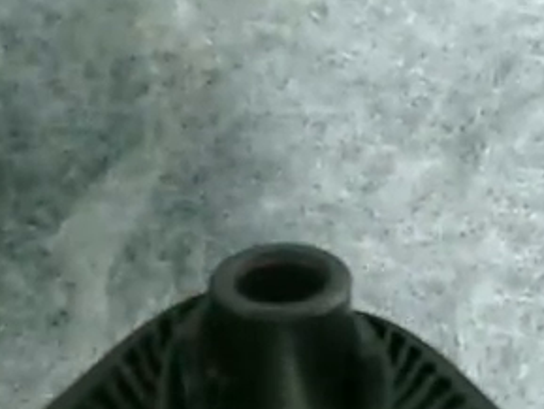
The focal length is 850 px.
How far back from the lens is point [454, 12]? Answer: 192 millimeters.
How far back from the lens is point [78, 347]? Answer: 177 millimeters.
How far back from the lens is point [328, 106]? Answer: 187 millimeters.
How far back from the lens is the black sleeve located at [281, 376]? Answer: 112 millimeters.
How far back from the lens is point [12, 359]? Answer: 176 millimeters.
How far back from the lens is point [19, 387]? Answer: 175 millimeters.
